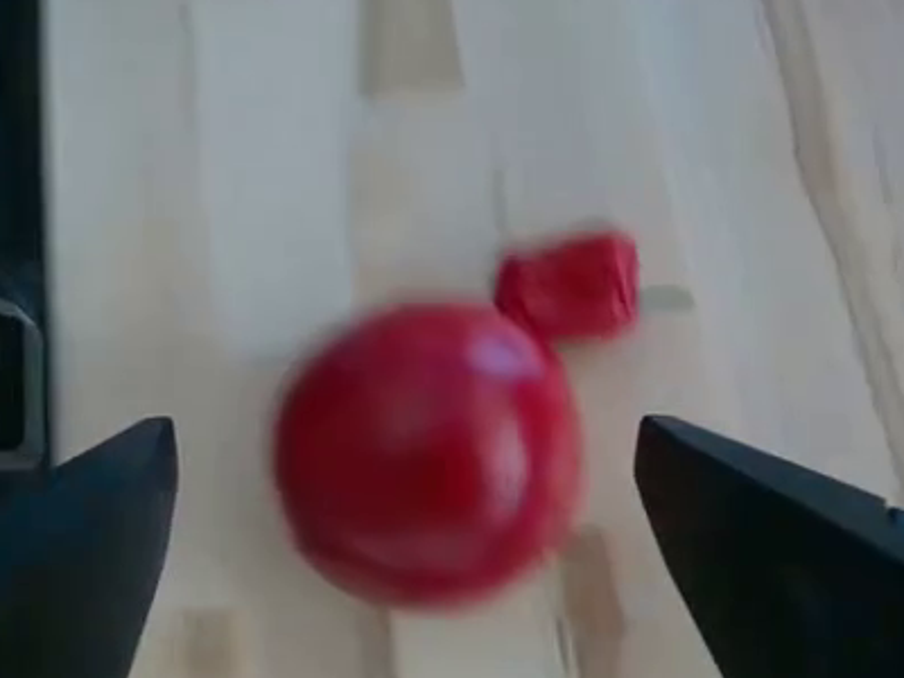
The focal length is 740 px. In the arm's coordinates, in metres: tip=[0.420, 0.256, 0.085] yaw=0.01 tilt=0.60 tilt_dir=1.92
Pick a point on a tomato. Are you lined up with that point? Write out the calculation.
Tomato: pixel (430, 475)
Spot straight below the gripper: (442, 455)
Offset right in the image ≈ -0.002 m
Offset up in the image ≈ -0.003 m
Image right, in the arm's axes = (cos(yaw), sin(yaw)) = (cos(0.01), sin(0.01)) = (1.000, 0.010)
Image up, in the arm's axes = (-sin(yaw), cos(yaw)) = (-0.010, 1.000)
Move = offset right × image right + offset up × image up = -0.002 × (1.000, 0.010) + (-0.003) × (-0.010, 1.000) = (-0.002, -0.003) m
Target = tip + move = (0.420, 0.256) + (-0.002, -0.003) = (0.418, 0.253) m
Distance to move = √((-0.002)² + (-0.003)²) = 0.004 m
Lined up (within 0.02 m)? 0.004 < 0.02, so yes
